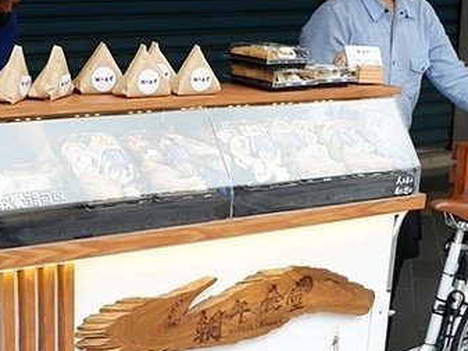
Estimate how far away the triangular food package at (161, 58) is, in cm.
170.0
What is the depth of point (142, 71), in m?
1.51
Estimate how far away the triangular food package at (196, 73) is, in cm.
160.1
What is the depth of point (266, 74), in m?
1.73
